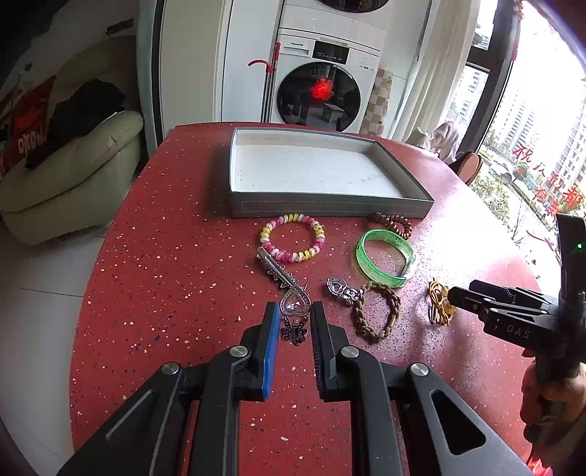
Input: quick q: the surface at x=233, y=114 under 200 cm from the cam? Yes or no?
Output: Yes
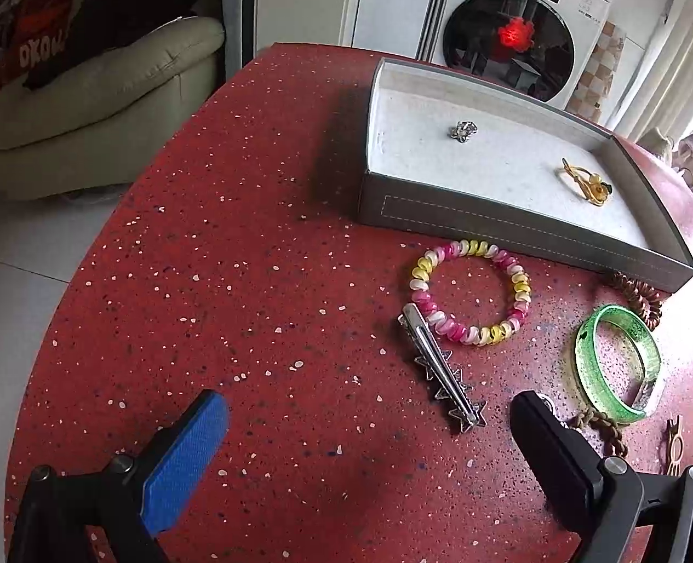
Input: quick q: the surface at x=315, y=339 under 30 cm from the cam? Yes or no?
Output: Yes
